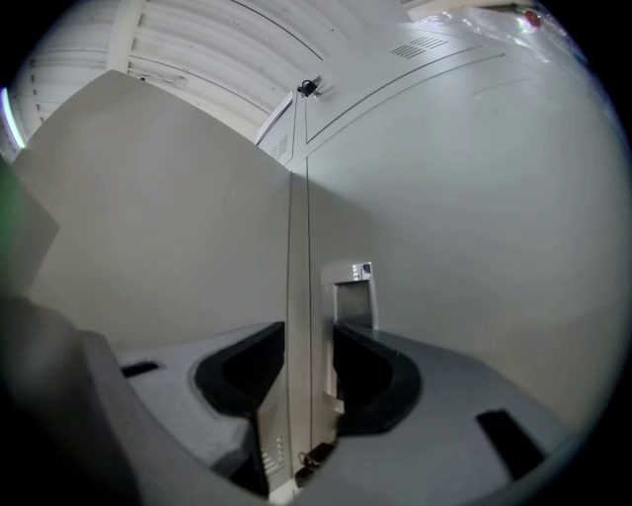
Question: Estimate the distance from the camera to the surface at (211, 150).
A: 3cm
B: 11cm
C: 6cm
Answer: B: 11cm

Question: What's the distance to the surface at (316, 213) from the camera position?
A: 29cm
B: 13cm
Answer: B: 13cm

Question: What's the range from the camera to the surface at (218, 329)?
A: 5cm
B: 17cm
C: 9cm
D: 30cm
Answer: C: 9cm

